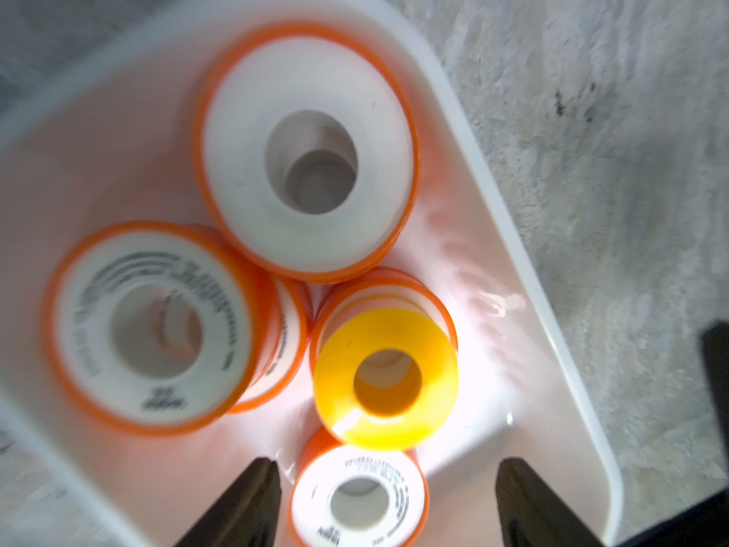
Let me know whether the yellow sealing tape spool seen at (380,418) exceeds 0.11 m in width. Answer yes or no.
No
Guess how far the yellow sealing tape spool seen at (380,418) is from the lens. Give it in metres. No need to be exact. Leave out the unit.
0.13
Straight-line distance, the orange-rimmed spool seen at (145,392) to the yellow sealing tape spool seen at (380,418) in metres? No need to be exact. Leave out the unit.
0.08
